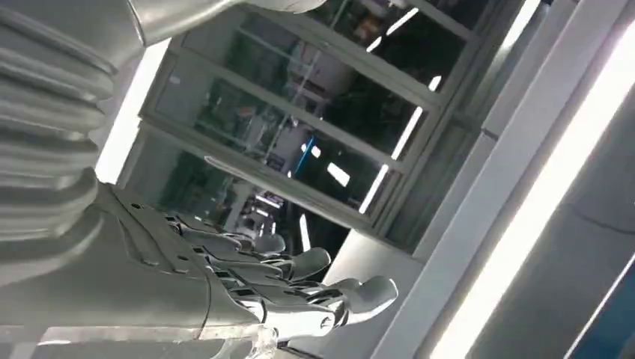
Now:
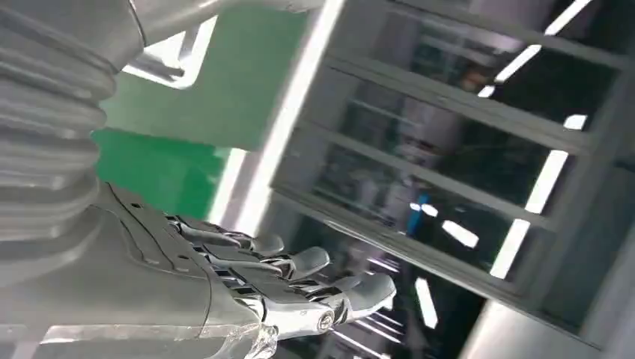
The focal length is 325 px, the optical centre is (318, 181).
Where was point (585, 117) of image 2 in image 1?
[439, 80]
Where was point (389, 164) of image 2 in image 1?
[275, 104]
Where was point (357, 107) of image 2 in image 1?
[245, 38]
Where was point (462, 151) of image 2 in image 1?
[341, 98]
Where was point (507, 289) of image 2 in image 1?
[365, 221]
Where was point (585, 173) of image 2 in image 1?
[433, 127]
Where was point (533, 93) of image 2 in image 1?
[405, 52]
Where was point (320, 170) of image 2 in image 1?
[204, 103]
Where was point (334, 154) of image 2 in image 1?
[219, 88]
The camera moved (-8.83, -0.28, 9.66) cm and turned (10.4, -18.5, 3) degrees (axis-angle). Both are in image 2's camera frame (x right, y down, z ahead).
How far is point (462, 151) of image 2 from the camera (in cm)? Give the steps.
Match in image 1: (341, 98)
Lens distortion: small
Corrected for the turn = (341, 98) rotated by (-10.4, 18.5, -3) degrees = (447, 151)
Shift in x = 447 - 462 = -15 px
Pixels from centre = 447 - 318 = 129 px
Depth = (focal length * move right - pixels from centre * move ahead) / shift = (325 * (-8.83) - 129 * 9.66) / (-15) = (-2869.75 - 1246.14) / (-15) = -4115.89 / (-15) = 274.4 cm
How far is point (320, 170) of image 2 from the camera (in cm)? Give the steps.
Match in image 1: (204, 103)
Lens distortion: small
Corrected for the turn = (204, 103) rotated by (-10.4, 18.5, -3) degrees = (313, 169)
Shift in x = 313 - 320 = -7 px, too small to triangulate
Depth ≈ 297.0 cm
